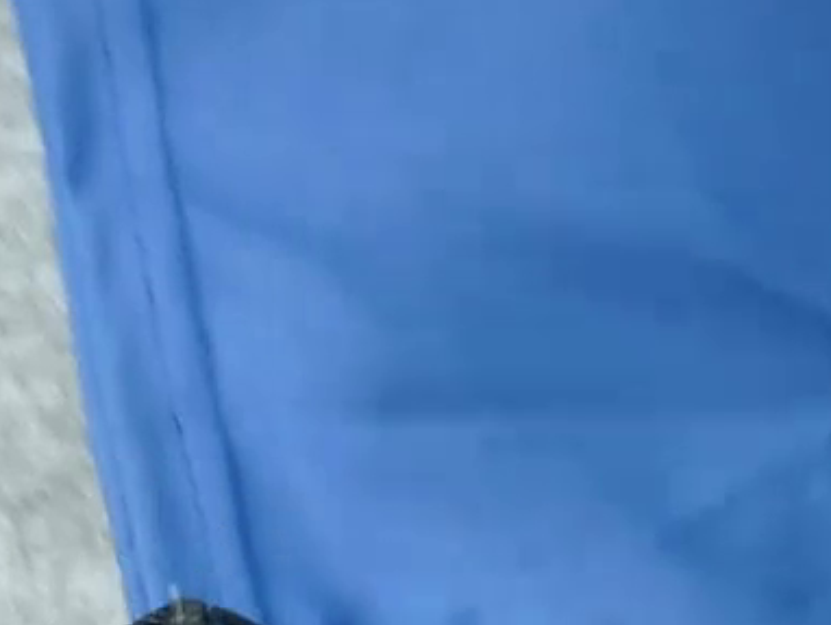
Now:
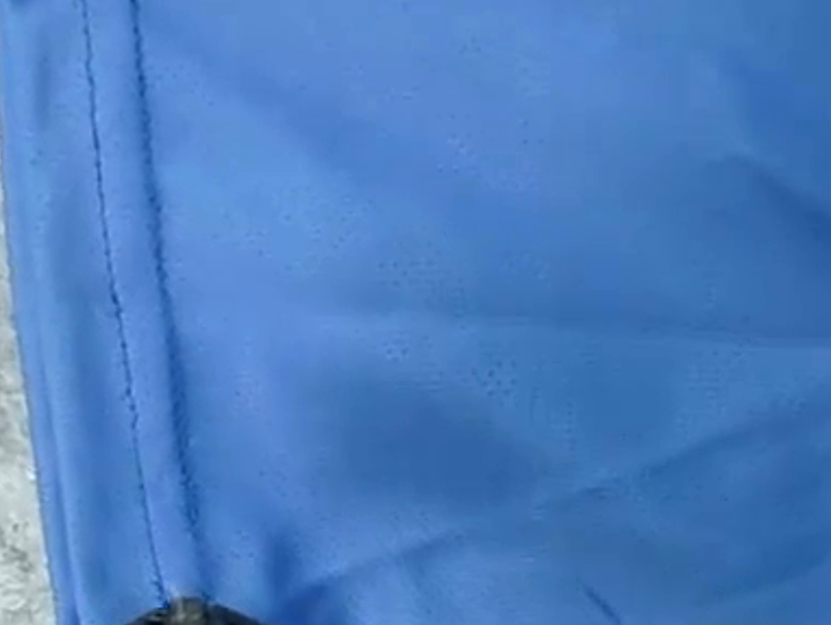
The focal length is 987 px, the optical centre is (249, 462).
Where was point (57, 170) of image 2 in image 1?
[116, 318]
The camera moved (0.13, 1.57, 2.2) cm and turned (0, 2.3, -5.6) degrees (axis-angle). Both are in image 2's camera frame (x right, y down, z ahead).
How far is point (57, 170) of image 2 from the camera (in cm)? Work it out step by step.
In image 1: (116, 318)
Lens distortion: small
Without the rotation = (116, 318) rotated by (0, -2.3, 5.6) degrees = (90, 303)
Disparity in y = 303 - 170 = 133 px
Pixels from centre = 303 - 462 = -159 px
Depth = (focal length × move down - pixels from centre × move ahead) / disparity = (987 × 1.57 - (-159) × 2.2) / 133 = (1549.59 - (-349.8)) / 133 = 1899.39 / 133 = 14.3 cm
